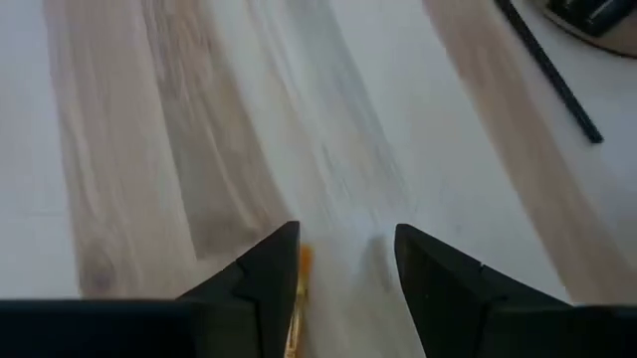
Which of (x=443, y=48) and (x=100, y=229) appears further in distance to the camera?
(x=443, y=48)

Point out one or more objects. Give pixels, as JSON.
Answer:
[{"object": "short orange-yellow stick", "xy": [302, 261]}]

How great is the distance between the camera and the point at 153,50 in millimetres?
147

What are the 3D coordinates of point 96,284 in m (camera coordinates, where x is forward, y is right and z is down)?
(0.120, -0.083, 0.039)

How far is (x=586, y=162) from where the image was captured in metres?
0.14

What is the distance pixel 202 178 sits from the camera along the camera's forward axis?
131 millimetres

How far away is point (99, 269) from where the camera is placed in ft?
0.40

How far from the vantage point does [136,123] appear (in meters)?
0.14

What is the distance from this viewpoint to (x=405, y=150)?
0.14 metres

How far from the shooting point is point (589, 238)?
12.7cm

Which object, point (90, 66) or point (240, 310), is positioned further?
point (90, 66)

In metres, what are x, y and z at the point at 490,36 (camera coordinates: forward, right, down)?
(0.152, 0.081, -0.068)

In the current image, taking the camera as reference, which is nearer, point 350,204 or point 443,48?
point 350,204

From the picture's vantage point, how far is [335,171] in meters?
0.13

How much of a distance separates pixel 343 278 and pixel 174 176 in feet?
0.26

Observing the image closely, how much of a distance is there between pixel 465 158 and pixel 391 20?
0.07m

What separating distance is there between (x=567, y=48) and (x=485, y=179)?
3.16 inches

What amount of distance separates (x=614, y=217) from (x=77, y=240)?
21.3cm
